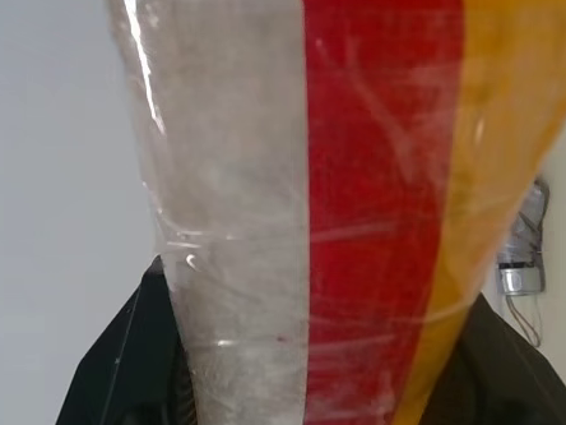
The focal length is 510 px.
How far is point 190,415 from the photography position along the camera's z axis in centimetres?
6.9

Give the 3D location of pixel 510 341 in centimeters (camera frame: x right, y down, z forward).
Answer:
(3.0, 1.7, 6.7)

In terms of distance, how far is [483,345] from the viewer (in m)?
0.065

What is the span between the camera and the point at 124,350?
6.3cm

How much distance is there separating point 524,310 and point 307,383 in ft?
1.548

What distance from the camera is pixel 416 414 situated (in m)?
0.071

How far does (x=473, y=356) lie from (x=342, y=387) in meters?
0.017

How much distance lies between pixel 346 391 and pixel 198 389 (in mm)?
20

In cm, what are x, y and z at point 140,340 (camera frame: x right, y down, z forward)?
(-1.8, 1.7, 6.4)

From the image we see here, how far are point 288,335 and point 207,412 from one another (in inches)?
0.77

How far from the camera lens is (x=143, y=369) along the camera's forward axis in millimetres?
60

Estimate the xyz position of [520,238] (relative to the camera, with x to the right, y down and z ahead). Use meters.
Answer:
(0.208, 0.022, 0.454)

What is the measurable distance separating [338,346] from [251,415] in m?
0.017

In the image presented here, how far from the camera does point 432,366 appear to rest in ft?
0.220

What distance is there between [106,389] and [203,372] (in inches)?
0.53

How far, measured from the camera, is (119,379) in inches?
2.34

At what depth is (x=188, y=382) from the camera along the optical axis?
0.067 meters

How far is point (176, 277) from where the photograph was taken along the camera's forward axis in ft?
0.213
